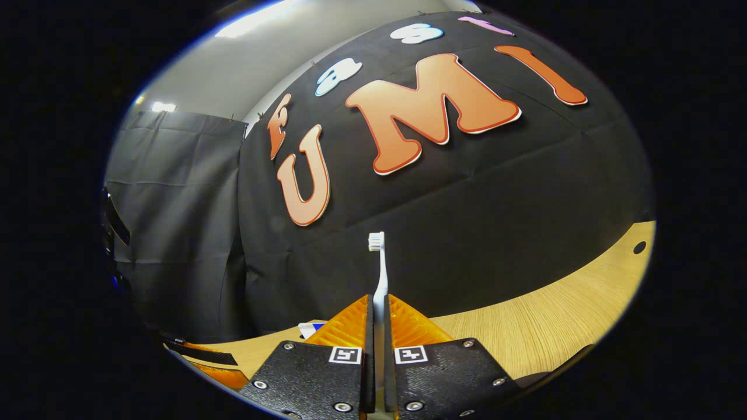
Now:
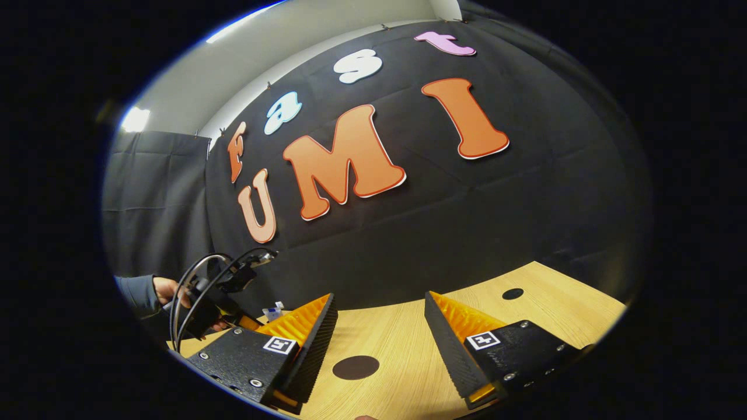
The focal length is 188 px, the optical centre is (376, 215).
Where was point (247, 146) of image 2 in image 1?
[292, 115]
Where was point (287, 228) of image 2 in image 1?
[347, 194]
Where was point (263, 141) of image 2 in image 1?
[314, 103]
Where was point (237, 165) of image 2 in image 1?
[278, 137]
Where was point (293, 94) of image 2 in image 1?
[347, 60]
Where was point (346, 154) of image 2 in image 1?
[439, 89]
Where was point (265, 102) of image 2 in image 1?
[313, 75]
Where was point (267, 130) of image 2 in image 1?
[319, 93]
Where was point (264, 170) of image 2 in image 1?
[316, 126]
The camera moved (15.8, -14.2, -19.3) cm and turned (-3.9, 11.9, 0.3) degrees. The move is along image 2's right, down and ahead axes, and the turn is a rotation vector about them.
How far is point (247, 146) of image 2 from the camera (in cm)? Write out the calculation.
Match in image 1: (292, 115)
Lens distortion: too large to triangulate
Estimated depth ≈ 71.9 cm
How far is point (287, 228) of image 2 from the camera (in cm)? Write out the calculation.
Match in image 1: (347, 194)
Lens distortion: too large to triangulate
Estimated depth ≈ 63.9 cm
